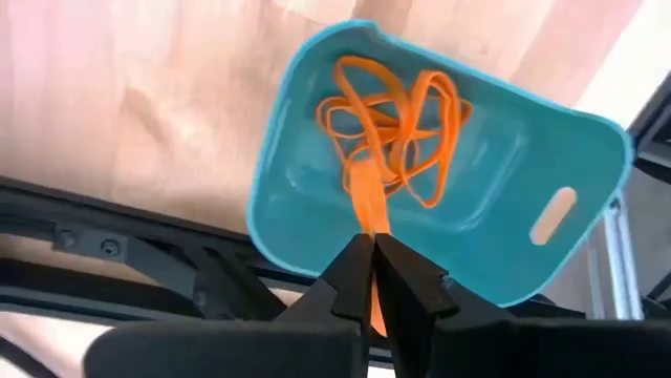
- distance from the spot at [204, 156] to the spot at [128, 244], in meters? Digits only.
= 0.060
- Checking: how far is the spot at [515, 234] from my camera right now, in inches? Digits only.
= 7.6
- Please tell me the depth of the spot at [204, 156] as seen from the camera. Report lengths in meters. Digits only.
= 0.186
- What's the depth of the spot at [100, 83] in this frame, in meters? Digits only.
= 0.163
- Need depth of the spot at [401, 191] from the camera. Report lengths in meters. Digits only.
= 0.202
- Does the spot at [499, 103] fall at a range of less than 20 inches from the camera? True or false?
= True
